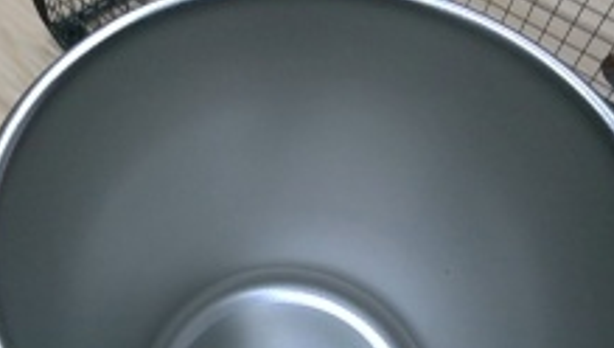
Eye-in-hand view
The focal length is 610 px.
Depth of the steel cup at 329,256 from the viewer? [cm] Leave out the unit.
10.8
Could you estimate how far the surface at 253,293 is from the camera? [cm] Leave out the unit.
10.9
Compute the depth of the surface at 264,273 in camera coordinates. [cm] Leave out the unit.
10.9
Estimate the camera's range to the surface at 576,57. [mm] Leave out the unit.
416
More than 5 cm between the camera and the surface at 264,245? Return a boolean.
true
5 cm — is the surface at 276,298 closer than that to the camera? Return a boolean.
false
